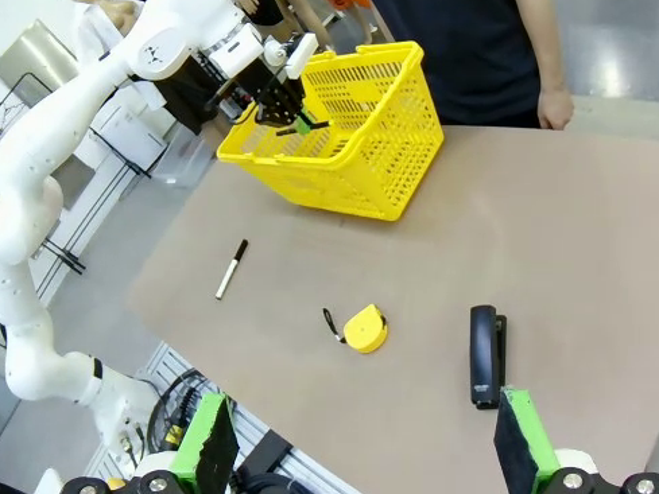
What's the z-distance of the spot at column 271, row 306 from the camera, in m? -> 0.843 m.
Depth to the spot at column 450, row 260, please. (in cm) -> 67.9 cm.
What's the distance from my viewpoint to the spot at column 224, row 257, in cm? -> 102.1 cm.
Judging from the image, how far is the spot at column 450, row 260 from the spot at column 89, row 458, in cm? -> 276.8 cm.
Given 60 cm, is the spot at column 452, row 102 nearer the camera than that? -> No.
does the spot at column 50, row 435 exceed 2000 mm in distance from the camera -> Yes.
